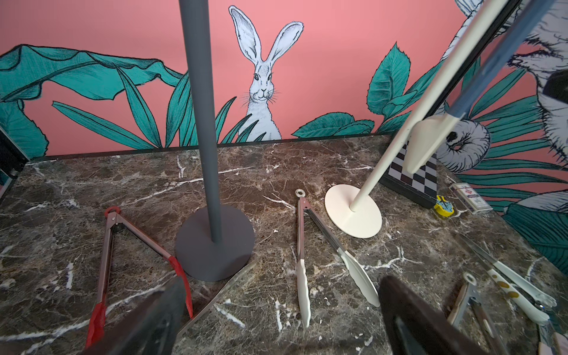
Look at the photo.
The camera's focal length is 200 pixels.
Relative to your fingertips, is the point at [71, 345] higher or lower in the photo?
Lower.
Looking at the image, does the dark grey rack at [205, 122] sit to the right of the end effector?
No.
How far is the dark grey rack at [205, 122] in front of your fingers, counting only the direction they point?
About 12.6 cm.
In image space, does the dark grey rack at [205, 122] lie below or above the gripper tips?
Above.
